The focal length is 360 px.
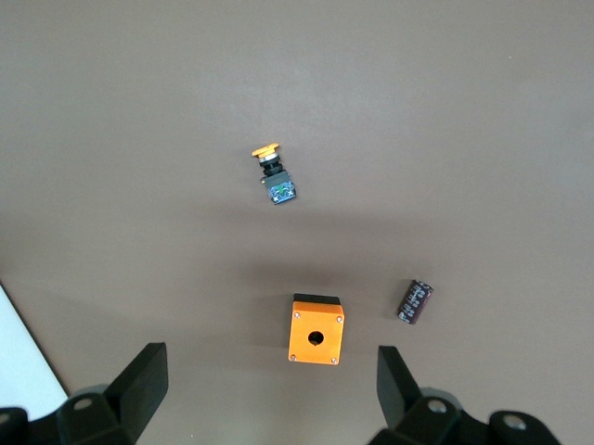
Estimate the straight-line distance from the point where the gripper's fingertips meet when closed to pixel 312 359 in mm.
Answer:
368

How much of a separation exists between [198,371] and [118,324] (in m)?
0.15

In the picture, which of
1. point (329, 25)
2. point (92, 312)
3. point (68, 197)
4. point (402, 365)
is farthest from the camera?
point (92, 312)

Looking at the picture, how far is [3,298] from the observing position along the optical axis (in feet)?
1.79

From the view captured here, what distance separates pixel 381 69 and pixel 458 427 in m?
0.47

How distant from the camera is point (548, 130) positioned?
0.50 metres

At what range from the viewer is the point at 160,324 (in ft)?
1.86

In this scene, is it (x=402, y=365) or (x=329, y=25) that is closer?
(x=402, y=365)

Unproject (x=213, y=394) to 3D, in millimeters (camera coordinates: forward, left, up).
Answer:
(592, 143, -283)

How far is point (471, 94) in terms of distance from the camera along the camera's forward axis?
0.49m

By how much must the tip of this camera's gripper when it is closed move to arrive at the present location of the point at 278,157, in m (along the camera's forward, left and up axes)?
(0.328, 0.017, 0.151)

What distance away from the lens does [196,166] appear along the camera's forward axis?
515 millimetres

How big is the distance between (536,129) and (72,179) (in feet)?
2.19

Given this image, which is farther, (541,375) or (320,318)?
(541,375)

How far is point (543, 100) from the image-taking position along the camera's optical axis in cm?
49.3

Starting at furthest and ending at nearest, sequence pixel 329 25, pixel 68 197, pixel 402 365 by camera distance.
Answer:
pixel 68 197, pixel 329 25, pixel 402 365

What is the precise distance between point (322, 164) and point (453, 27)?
9.87 inches

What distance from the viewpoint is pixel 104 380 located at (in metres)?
0.59

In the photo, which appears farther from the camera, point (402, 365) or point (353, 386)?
point (353, 386)

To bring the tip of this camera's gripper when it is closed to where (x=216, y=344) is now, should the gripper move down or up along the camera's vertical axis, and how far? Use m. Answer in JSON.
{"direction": "down", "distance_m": 0.133}

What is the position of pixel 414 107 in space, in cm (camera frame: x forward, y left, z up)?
(49.5, -15.9, 16.2)

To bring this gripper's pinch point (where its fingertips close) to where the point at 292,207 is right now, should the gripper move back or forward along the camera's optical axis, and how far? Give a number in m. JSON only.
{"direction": "forward", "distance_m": 0.362}

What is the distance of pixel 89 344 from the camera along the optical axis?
0.57m

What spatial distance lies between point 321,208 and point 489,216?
0.25m

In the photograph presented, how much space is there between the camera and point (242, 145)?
508 millimetres

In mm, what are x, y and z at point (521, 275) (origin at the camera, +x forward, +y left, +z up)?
(545, -339, -79)

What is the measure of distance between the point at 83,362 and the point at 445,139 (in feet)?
2.17
